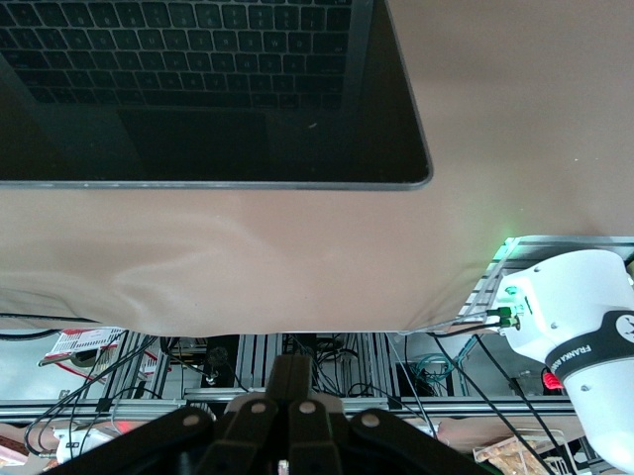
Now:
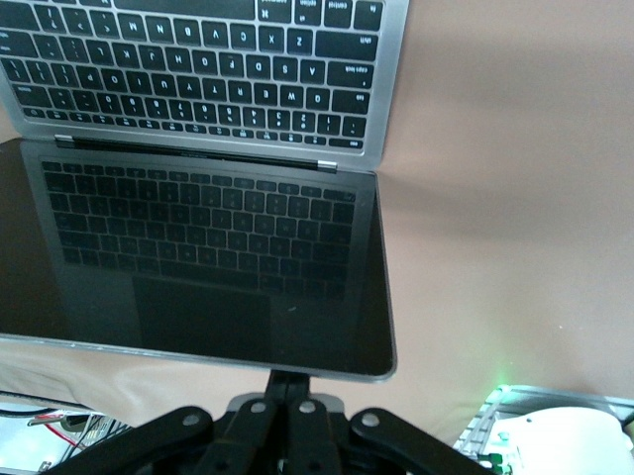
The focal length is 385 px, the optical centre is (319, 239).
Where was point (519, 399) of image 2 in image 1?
[526, 252]
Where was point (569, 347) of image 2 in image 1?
[579, 186]
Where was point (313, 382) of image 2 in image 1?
[318, 261]
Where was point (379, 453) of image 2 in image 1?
on the gripper
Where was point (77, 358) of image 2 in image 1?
[67, 267]
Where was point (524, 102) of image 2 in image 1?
out of view
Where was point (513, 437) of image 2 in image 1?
[521, 290]
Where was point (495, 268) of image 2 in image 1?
[509, 94]
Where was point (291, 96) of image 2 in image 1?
out of view
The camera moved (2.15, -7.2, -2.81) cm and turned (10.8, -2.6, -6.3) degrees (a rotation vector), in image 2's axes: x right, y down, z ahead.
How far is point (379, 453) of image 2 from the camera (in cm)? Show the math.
Same point in image 1: it moves with the camera, so can't triangulate
Depth ≈ 9.9 cm
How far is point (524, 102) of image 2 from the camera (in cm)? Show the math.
Same point in image 1: out of view, so can't triangulate
Depth ≈ 27.2 cm
